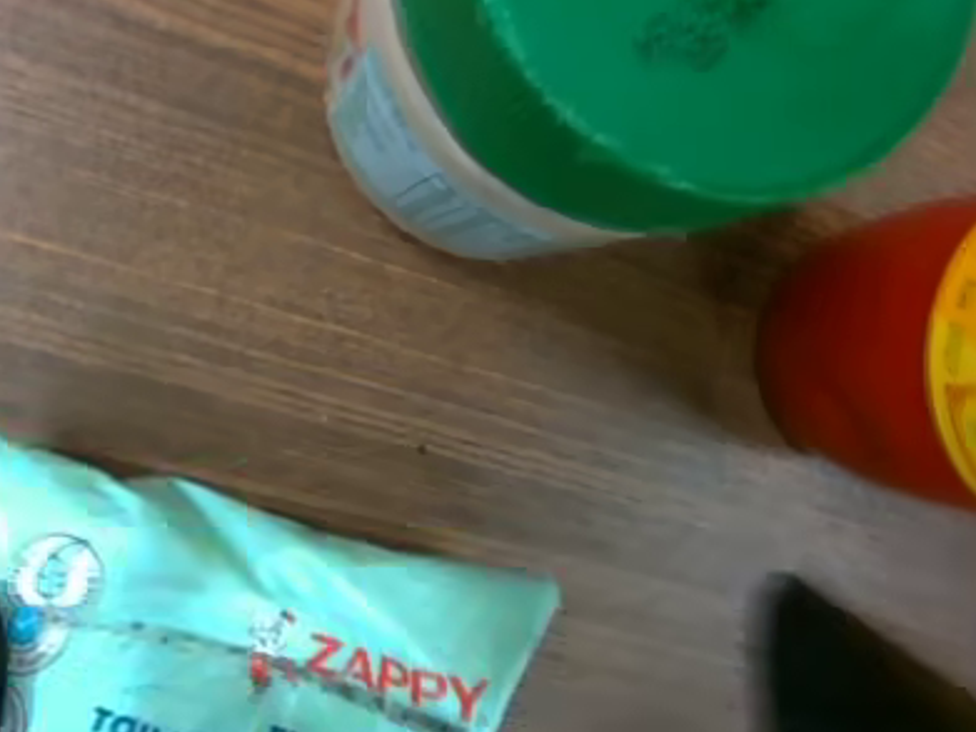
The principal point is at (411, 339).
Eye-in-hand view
Find the green-lidded jar in the camera frame (x forward, y right, z down) and report its coordinates in centimeters. -> 8.6, 2.4, -3.0
Find x, y, z, in centimeters, such that the Zappy wipes packet is at the fingertip point plus (x, y, z) along the camera axes x forward, y right, z down. -> 4.0, -2.4, 1.9
